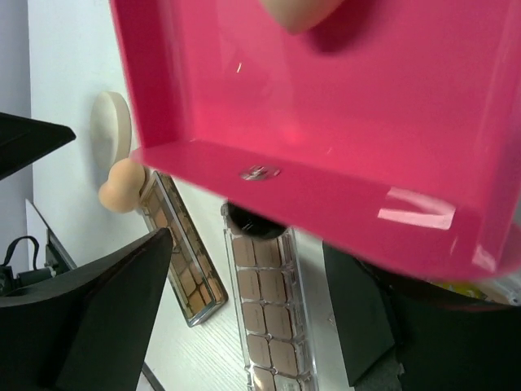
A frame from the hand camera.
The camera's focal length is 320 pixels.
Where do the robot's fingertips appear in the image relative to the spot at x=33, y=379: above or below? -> above
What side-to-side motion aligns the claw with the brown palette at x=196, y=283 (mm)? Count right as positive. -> -45
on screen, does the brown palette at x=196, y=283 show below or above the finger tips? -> below
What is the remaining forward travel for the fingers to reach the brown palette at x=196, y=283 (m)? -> 0.028
